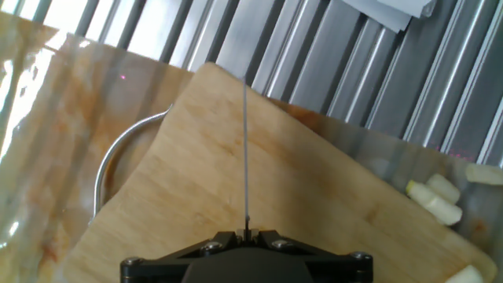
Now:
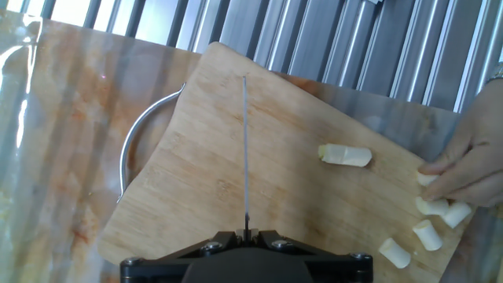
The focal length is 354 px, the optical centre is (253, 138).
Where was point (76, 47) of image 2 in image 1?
[65, 55]
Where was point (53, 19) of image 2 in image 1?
[45, 23]
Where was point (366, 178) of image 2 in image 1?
[363, 230]
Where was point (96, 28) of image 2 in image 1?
[88, 36]
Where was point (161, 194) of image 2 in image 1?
[133, 221]
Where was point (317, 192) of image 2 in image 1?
[305, 239]
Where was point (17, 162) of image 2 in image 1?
out of view
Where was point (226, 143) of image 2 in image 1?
[209, 173]
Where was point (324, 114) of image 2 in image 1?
[323, 152]
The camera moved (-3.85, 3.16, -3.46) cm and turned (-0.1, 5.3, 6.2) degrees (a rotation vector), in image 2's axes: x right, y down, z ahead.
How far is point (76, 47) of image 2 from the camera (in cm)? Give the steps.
Same point in image 1: (65, 55)
Lens distortion: small
With the camera's turn undone = (65, 55) rotated by (0.1, -5.3, -6.2) degrees = (12, 73)
Shift in x = 12 − 76 = -64 px
Pixels from centre = 12 − 253 = -241 px
Depth = (focal length × move right − pixels from centre × move ahead) / shift = (354 × (-3.85) − (-241) × (-3.46)) / (-64) = (-1362.9 − 833.86) / (-64) = -2196.76 / (-64) = 34.3 cm
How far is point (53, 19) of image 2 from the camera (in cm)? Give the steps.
Same point in image 1: (45, 23)
Lens distortion: small
With the camera's turn undone = (45, 23) rotated by (0.1, -5.3, -6.2) degrees = (-14, 41)
Shift in x = -14 − 53 = -67 px
Pixels from centre = -14 − 253 = -267 px
Depth = (focal length × move right − pixels from centre × move ahead) / shift = (354 × (-3.85) − (-267) × (-3.46)) / (-67) = (-1362.9 − 923.82) / (-67) = -2286.72 / (-67) = 34.1 cm
